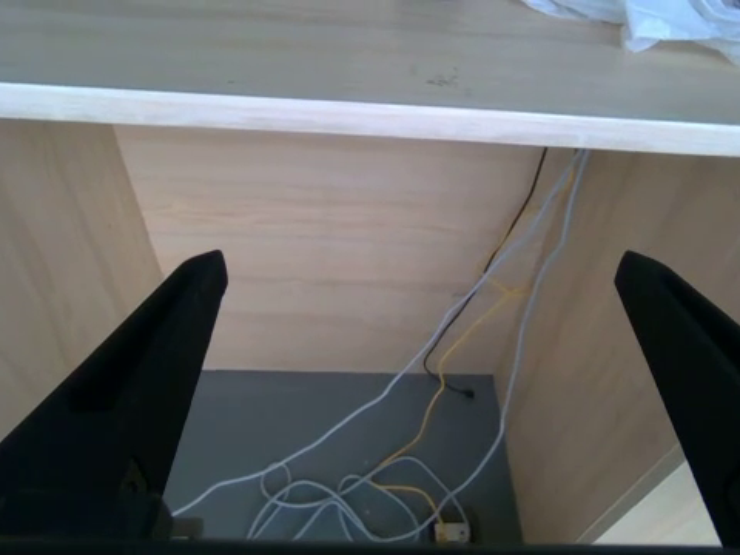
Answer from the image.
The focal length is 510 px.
At which pixel can you see the counter, and how far away, in cm?
[281, 93], 27 centimetres

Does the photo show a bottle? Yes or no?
no

Based on this photo, what's the distance between point [500, 495] and point [517, 272], in cm? A rough figure will do.
50 centimetres

